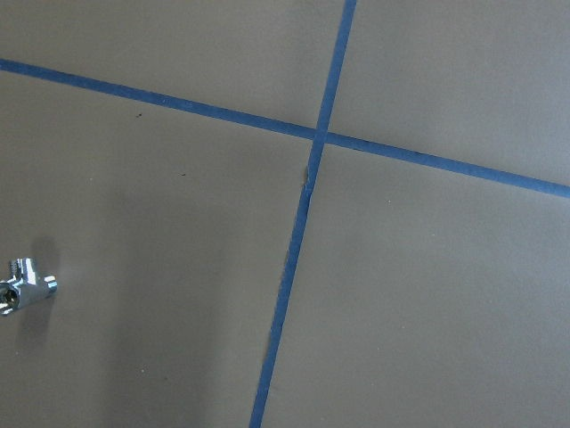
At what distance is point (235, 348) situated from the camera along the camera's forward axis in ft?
1.223

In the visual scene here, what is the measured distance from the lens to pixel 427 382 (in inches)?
14.88

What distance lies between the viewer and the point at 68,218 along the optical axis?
1.209 feet

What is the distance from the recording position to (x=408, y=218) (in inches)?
14.89

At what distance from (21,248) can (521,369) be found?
1.538 feet

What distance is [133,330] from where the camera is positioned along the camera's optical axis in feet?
1.214

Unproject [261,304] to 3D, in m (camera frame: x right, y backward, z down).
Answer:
(-0.022, -0.374, 0.083)

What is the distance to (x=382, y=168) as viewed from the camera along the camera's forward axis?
1.239 feet

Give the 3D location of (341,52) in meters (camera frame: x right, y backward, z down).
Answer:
(0.051, -0.377, -0.147)

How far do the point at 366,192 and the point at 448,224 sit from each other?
81 mm

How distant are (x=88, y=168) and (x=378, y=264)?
27.6 centimetres

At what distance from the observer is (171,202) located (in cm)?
37.1

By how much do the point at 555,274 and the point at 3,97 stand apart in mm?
529

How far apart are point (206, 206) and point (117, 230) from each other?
0.270 feet

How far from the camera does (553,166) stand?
0.382m

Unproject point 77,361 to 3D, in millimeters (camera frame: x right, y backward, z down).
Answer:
(-187, -368, 133)

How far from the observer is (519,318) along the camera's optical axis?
0.381 meters

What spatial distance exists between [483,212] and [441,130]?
0.085m
